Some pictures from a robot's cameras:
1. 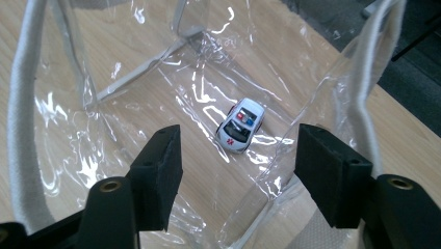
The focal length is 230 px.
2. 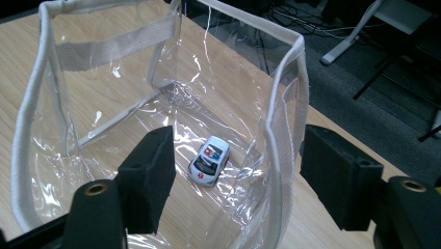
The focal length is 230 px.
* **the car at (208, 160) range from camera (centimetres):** 29
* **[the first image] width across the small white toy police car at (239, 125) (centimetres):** 4
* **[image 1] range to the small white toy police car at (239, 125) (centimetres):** 25
